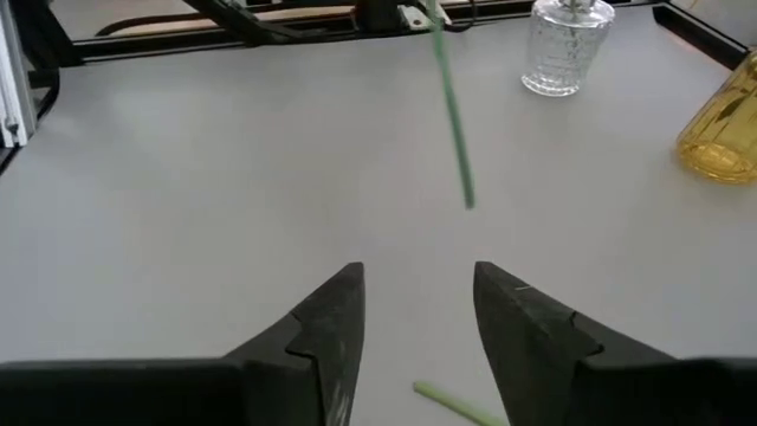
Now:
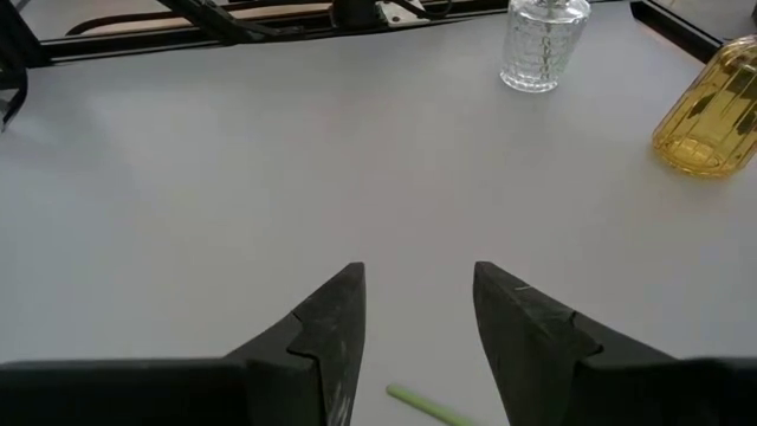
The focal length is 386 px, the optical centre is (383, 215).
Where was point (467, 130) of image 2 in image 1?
[490, 133]
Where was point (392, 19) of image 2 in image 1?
[413, 22]
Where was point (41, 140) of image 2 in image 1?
[74, 137]
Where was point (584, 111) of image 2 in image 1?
[607, 116]
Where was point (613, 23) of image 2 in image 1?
[635, 27]
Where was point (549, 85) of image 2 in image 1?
[571, 89]
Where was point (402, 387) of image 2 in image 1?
[430, 384]
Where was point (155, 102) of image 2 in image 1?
[182, 101]
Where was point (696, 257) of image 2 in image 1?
[722, 262]
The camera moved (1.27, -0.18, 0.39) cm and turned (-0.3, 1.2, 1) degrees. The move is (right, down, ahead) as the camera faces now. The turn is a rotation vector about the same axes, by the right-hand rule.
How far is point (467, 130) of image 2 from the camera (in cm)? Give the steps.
Match in image 1: (490, 133)
Lens distortion: small
Without the rotation = (490, 133) rotated by (0.3, -1.2, -1) degrees = (480, 130)
Disparity in x = 480 − 467 = 13 px
Pixels from centre = 480 − 383 = 97 px
Depth = (focal length × move right − pixels from centre × move ahead) ÷ disparity = (386 × 1.27 − 97 × 0.39) ÷ 13 = (490.22 − 37.83) ÷ 13 = 452.39 ÷ 13 = 34.8 cm
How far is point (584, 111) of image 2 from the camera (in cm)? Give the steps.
Match in image 1: (607, 116)
Lens distortion: small
Without the rotation = (607, 116) rotated by (0.3, -1.2, -1) degrees = (595, 111)
Disparity in x = 595 − 584 = 11 px
Pixels from centre = 595 − 383 = 212 px
Depth = (focal length × move right − pixels from centre × move ahead) ÷ disparity = (386 × 1.27 − 212 × 0.39) ÷ 11 = (490.22 − 82.68) ÷ 11 = 407.54 ÷ 11 = 37.0 cm
